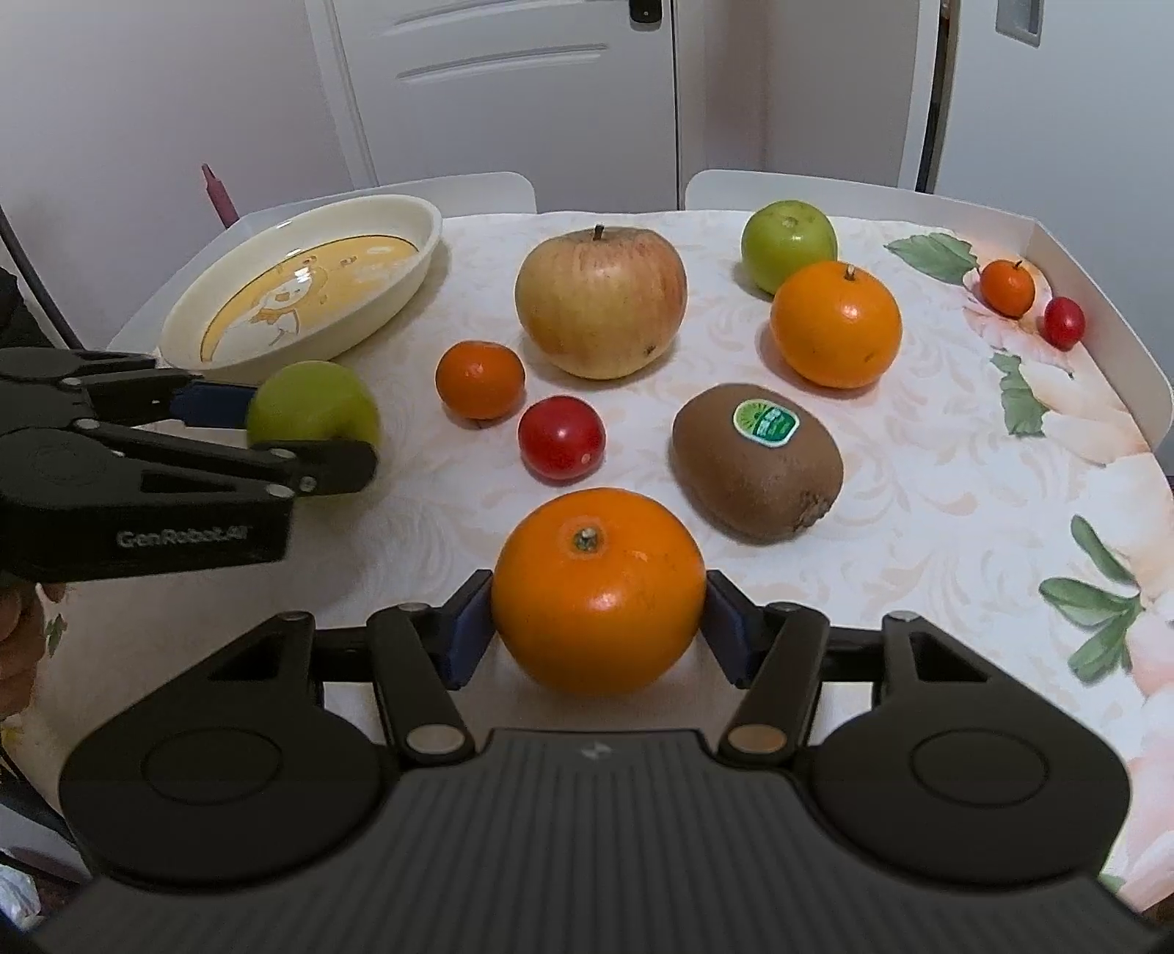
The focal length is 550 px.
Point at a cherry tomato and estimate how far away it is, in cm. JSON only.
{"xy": [561, 437], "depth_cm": 19.4}
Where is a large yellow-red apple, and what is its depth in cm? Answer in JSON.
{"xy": [602, 301], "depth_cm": 20.0}
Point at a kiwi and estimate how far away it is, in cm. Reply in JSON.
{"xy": [756, 463], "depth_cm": 16.4}
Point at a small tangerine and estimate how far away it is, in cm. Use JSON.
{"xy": [1007, 288], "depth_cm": 25.1}
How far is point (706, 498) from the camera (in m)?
0.181
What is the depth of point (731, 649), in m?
0.105
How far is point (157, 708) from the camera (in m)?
0.050
